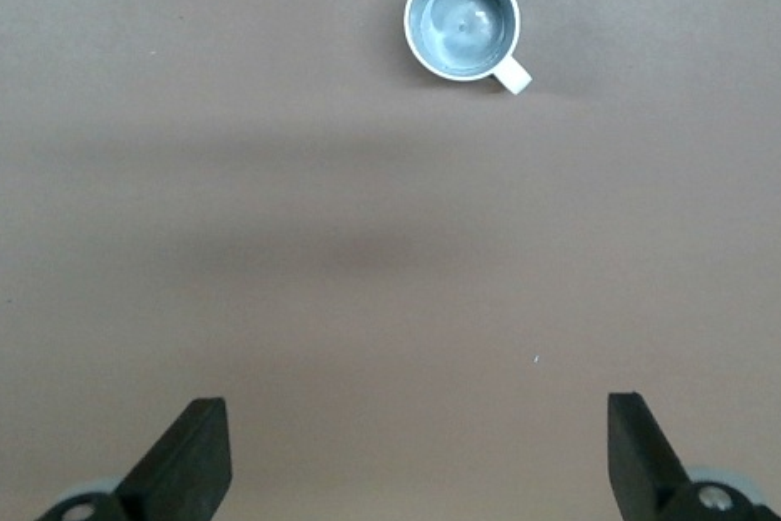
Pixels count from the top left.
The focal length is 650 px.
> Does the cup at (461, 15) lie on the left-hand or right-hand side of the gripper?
Confirmed: right.
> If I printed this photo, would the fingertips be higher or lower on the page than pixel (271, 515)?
In the photo, the fingertips appear higher than pixel (271, 515).
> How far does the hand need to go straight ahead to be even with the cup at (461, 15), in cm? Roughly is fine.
Something like 39 cm.
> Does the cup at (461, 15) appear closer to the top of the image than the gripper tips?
Yes.
